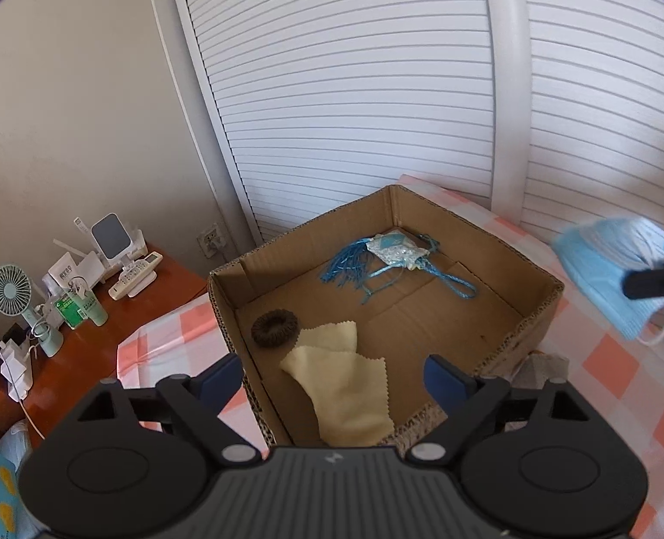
**I'm trying to figure out if pixel (225, 368) or pixel (284, 15) is closer to the camera. Which? Answer in a sentence.**
Pixel (225, 368) is closest.

**When you look at this picture and think about how far things are from the camera, which would you say is nearer, pixel (126, 473) or pixel (261, 421)? Answer in a sentence.**
I'd say pixel (126, 473).

**Given pixel (431, 91) and pixel (138, 224), return the one closer to the camera. Tell me briefly.**
pixel (431, 91)

**Pixel (339, 300) is how far from the camera? Tell me briefly.**
Estimated at 0.344 m.

